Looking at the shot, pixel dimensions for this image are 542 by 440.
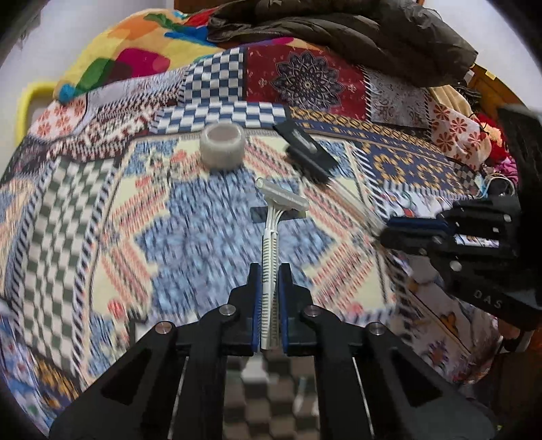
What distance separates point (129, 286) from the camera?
0.364 ft

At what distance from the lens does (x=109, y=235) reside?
0.126 m

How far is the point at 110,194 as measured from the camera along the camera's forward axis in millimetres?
144

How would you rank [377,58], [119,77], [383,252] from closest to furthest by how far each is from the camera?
[383,252]
[377,58]
[119,77]

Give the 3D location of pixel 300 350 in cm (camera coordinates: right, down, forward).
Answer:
(1.1, 4.9, 6.5)

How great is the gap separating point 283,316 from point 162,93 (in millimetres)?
380

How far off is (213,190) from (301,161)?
8.0 centimetres

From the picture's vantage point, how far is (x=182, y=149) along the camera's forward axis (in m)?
0.176

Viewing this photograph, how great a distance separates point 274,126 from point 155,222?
0.471ft

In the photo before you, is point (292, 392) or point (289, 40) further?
point (289, 40)

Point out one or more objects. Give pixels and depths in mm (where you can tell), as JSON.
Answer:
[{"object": "multicoloured pillow", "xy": [124, 57]}, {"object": "brown jacket", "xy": [355, 30]}, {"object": "white disposable razor", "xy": [271, 234], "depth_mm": 135}, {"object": "patchwork bedspread", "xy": [101, 209], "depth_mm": 136}]

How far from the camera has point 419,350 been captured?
0.107 metres

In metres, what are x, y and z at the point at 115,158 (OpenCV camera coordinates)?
(-0.161, -0.062, 0.165)

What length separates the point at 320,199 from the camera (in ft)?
0.533

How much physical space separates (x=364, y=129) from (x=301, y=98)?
123mm

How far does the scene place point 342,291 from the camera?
0.420 feet

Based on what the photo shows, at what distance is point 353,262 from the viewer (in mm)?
140
